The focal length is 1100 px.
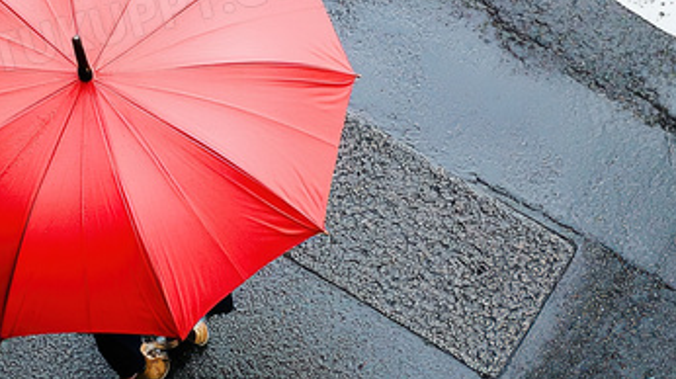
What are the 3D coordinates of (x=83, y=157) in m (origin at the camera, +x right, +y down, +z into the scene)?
(-0.97, -0.12, 4.34)

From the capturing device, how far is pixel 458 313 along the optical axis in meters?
6.37

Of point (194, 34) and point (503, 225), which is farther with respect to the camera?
point (503, 225)

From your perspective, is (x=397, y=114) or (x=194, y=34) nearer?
(x=194, y=34)

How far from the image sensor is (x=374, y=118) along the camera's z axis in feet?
22.4

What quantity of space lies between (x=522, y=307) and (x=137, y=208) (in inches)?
111

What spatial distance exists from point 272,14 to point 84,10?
76 cm

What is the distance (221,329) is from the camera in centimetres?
642

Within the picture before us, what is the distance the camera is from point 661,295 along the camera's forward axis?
20.9ft

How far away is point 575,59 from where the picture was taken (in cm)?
687

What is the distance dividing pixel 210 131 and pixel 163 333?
0.86m

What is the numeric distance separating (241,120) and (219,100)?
0.11 metres

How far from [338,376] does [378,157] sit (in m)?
1.35

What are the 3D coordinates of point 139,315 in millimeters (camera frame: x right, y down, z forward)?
(-786, 504, 4493)

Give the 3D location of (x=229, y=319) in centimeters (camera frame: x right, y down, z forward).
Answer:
(-62, 75, 644)

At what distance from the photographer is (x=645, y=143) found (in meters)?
6.68

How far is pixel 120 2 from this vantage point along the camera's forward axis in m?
4.56

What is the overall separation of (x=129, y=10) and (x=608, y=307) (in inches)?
132

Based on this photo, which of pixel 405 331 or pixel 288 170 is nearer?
pixel 288 170

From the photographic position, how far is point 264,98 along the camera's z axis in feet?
14.9

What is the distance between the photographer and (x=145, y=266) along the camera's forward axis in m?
4.39
